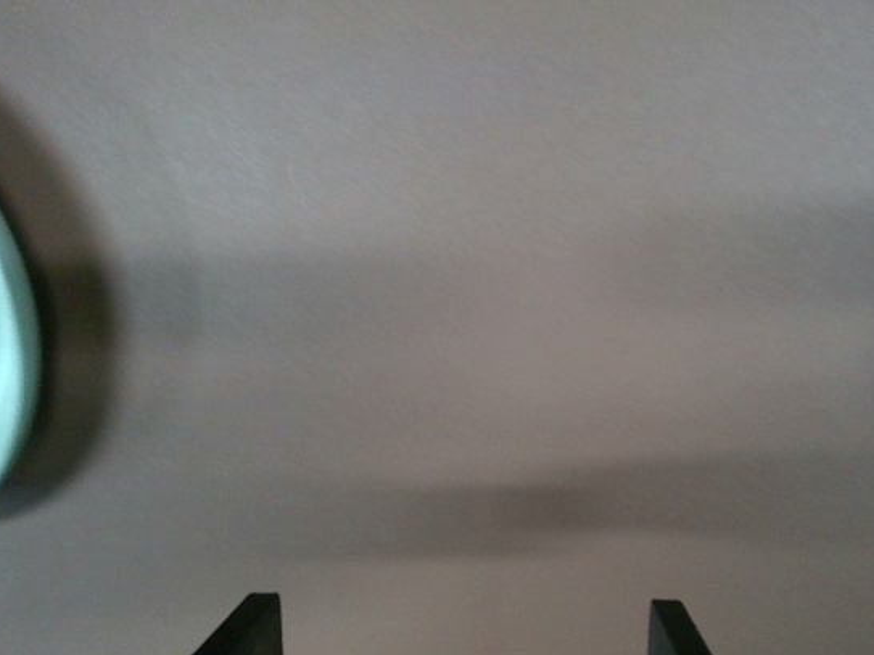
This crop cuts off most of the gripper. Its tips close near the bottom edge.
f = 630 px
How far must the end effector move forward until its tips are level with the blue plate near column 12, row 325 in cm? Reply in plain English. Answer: About 4.6 centimeters along the axis.
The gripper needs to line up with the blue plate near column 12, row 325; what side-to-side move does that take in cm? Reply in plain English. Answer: 15.2 centimeters left, approximately.
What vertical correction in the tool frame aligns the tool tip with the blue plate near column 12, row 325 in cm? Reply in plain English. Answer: The blue plate near column 12, row 325 is 8.1 centimeters up.
